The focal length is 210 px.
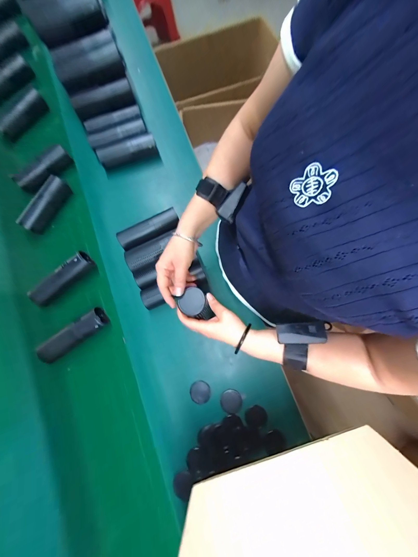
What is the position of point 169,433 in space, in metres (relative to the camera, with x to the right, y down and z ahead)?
(-0.104, 0.414, 0.558)

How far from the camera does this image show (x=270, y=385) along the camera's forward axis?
0.506 meters

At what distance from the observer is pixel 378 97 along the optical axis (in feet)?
0.465

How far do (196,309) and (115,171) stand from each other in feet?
1.718

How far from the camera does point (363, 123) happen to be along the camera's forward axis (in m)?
0.151

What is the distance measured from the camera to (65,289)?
0.567 metres

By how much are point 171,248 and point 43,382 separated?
56.6cm

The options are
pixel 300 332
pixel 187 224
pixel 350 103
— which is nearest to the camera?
pixel 350 103

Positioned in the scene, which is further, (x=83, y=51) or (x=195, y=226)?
(x=83, y=51)

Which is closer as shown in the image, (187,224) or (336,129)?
(336,129)

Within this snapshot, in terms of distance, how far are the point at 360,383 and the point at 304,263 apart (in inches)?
9.49

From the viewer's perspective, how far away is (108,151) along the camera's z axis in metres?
0.600

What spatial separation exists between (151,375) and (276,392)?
36.2 centimetres

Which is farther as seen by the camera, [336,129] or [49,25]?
[49,25]

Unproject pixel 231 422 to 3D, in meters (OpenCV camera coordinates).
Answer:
(0.053, 0.340, 0.492)

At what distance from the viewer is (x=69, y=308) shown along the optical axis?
0.593m

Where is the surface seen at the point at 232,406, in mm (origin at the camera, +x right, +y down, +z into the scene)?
(55, 308, 501)

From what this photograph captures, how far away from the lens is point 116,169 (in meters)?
0.627

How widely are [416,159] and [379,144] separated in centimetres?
2.6

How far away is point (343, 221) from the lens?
17.1 centimetres

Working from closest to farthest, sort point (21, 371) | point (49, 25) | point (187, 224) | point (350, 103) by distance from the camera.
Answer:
1. point (350, 103)
2. point (187, 224)
3. point (21, 371)
4. point (49, 25)

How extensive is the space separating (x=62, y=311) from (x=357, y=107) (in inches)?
28.01

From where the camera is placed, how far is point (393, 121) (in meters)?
0.138
